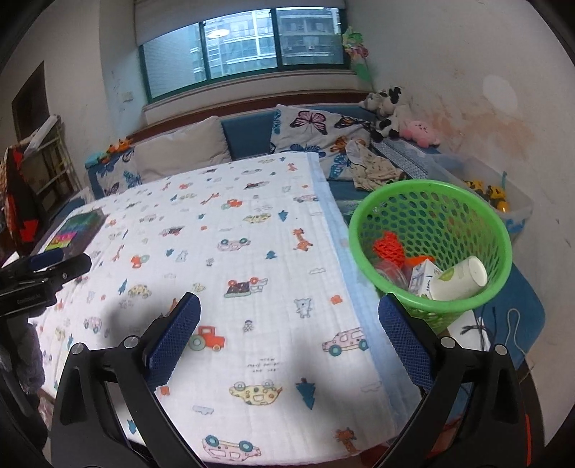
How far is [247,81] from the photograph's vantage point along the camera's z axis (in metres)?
1.610

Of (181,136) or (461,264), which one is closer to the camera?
(461,264)

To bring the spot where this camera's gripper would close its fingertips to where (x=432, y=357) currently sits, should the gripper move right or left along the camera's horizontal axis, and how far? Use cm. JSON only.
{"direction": "right", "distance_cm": 4.9}

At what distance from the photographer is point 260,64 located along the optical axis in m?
1.641

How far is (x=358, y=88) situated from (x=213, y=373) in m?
2.288

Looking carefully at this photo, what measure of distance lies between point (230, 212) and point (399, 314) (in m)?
0.380

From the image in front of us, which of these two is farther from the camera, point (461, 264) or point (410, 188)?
point (410, 188)

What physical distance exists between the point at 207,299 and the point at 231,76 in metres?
2.126

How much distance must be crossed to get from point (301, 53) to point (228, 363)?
231.4 cm

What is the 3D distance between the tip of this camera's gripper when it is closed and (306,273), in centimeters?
15.7

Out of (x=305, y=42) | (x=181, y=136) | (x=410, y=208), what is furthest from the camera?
(x=305, y=42)

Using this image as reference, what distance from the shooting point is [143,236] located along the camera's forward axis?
0.395 m

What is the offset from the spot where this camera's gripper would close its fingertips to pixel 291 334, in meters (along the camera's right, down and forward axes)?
(0.001, 0.072, 0.090)

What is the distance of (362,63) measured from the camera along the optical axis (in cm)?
120.8

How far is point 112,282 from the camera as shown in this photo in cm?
29.5

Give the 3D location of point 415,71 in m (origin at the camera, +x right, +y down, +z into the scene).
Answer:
(0.745, -0.947, 0.890)

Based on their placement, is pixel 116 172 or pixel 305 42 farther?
pixel 305 42

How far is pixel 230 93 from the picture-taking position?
164.9 cm

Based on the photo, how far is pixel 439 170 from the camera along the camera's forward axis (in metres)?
0.646

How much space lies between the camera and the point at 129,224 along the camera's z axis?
1.454 ft

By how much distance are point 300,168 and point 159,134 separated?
1480mm

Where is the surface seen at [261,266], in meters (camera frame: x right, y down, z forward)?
(-0.039, 0.048, 0.303)

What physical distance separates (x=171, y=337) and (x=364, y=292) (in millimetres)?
222

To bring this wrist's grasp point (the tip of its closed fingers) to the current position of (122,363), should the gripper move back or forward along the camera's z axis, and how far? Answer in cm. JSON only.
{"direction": "back", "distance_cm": 8.0}

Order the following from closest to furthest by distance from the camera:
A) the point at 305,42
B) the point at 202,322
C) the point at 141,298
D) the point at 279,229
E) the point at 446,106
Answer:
the point at 202,322 < the point at 141,298 < the point at 279,229 < the point at 446,106 < the point at 305,42

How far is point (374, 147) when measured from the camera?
122.8 centimetres

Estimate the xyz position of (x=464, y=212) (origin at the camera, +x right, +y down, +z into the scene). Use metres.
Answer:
(0.327, -0.036, 0.318)
